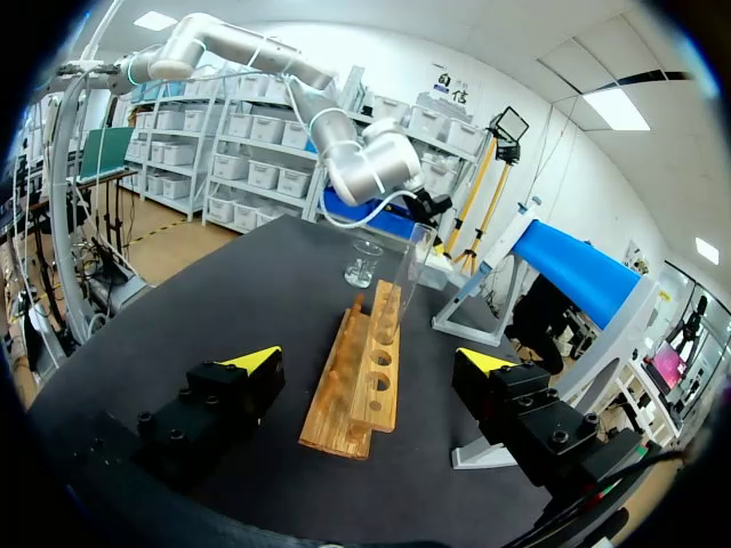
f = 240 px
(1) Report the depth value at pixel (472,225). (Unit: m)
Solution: 2.32
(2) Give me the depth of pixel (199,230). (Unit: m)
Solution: 1.96
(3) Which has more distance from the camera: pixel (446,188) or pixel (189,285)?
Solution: pixel (446,188)
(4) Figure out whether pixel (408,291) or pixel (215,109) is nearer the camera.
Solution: pixel (408,291)
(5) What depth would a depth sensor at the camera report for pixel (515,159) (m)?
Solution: 1.59
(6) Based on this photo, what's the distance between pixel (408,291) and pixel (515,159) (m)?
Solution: 2.03
